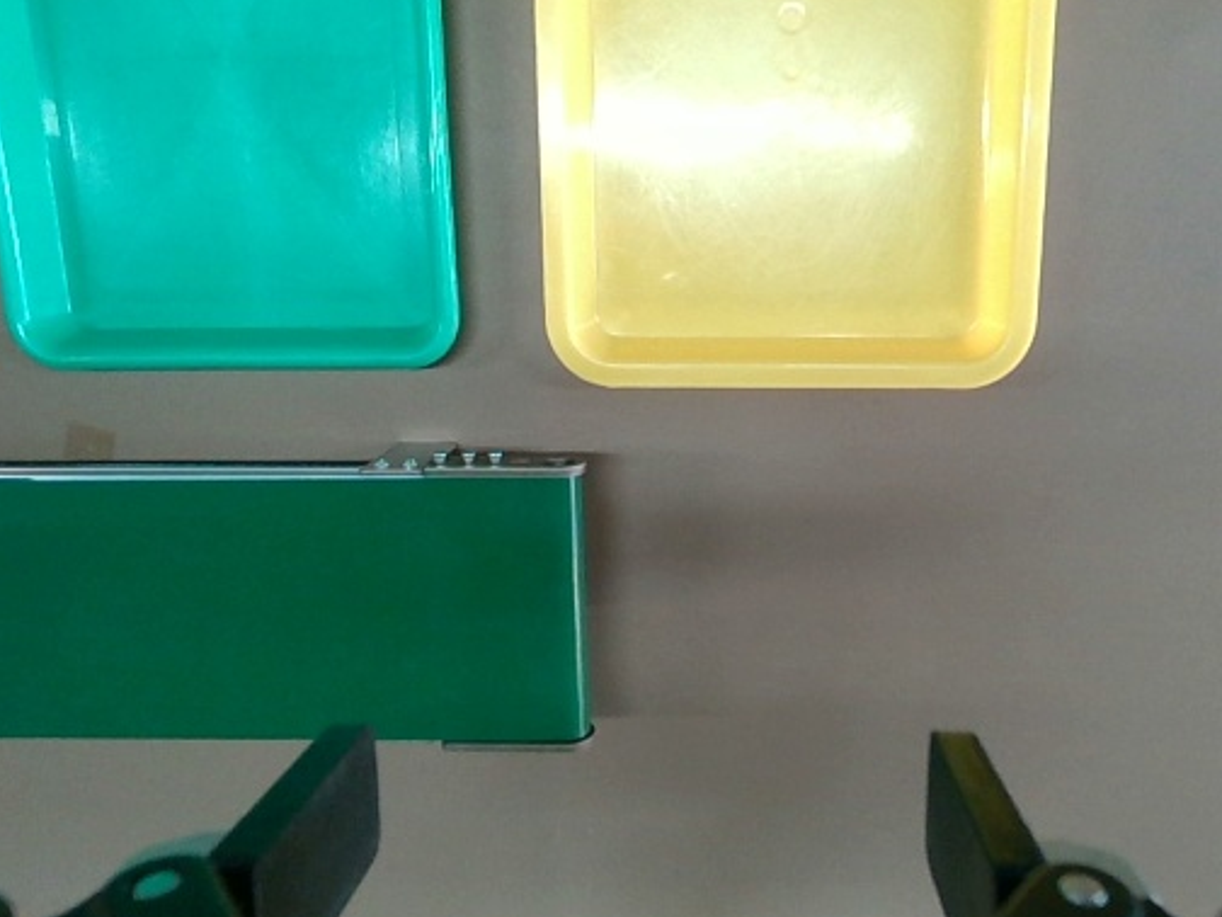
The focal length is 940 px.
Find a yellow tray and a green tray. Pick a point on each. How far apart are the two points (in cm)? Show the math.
Yellow tray: pixel (796, 20), depth ≈ 49.9 cm
Green tray: pixel (202, 20), depth ≈ 50.4 cm
Difference in the image plane ≈ 32.2 cm
Depth difference = 50.4 − 49.9 = 0.5 cm
Straight-line distance = √(difference in the image plane² + depth difference²) = √(32.2² + 0.5²) = 32.2 cm
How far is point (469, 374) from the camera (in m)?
0.541
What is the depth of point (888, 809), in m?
0.592
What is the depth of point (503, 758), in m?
0.589
